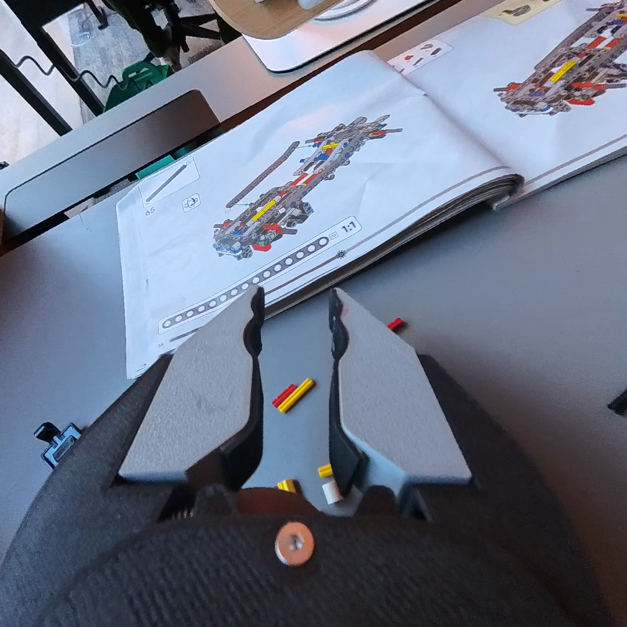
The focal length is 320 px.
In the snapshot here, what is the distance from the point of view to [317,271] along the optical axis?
7.46 inches

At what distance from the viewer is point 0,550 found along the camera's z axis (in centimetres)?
16.8

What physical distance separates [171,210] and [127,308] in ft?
0.298

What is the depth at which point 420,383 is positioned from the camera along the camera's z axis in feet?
0.281

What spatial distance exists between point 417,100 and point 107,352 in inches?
11.10

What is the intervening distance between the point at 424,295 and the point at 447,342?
31 millimetres

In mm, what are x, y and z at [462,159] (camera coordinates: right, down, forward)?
(88, -91, 196)

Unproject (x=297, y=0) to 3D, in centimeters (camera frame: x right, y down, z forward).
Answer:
(-1.3, -23.9, 25.0)

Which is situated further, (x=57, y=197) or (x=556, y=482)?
(x=57, y=197)

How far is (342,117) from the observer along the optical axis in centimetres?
25.0

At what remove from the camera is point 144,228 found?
0.265 metres

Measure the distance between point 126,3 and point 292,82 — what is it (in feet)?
5.744

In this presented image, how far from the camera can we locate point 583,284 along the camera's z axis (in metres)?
0.170

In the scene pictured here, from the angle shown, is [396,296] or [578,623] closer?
[578,623]

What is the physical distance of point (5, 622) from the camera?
0.042m

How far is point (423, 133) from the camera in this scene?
0.716 feet

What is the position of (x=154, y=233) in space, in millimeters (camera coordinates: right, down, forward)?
(-131, -66, 258)

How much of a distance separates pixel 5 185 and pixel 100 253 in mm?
235

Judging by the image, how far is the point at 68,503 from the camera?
0.056 metres

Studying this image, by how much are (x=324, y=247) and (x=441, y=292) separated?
0.072m

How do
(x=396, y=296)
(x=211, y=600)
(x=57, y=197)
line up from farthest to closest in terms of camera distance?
(x=57, y=197)
(x=396, y=296)
(x=211, y=600)

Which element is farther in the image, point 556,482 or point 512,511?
point 556,482

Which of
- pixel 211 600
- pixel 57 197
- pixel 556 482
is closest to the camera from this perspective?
pixel 211 600
